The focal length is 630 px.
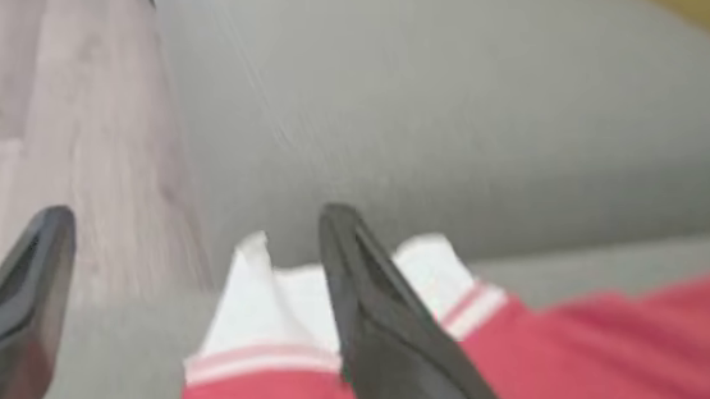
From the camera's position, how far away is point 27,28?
4.334 feet

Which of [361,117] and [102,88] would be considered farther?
[102,88]

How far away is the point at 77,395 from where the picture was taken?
0.809 ft

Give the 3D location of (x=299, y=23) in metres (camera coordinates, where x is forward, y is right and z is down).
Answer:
(0.640, -0.055, -0.180)

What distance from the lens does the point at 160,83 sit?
1202mm

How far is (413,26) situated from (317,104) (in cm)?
16.2

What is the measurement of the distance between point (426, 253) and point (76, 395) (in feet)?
0.647

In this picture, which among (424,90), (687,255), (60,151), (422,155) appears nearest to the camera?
(687,255)

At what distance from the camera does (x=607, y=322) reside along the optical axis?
0.310 metres

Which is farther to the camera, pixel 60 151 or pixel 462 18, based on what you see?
pixel 60 151

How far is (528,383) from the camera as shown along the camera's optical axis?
28.6 centimetres

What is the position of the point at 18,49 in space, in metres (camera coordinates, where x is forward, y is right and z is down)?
(1.233, -0.725, -0.331)

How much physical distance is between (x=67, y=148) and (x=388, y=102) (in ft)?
2.237

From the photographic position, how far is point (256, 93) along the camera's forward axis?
566mm

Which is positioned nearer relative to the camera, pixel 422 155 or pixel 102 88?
pixel 422 155

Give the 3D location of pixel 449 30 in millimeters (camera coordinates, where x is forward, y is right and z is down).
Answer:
(638, 88, -164)

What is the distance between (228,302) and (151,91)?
966mm

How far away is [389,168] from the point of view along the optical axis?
48.5cm

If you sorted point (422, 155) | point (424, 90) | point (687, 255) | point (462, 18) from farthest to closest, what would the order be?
point (462, 18) > point (424, 90) > point (422, 155) > point (687, 255)

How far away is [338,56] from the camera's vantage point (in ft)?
1.918

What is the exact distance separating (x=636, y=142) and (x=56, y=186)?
29.90 inches

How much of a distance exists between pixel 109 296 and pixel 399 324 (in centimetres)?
74.9

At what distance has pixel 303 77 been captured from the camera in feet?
1.848
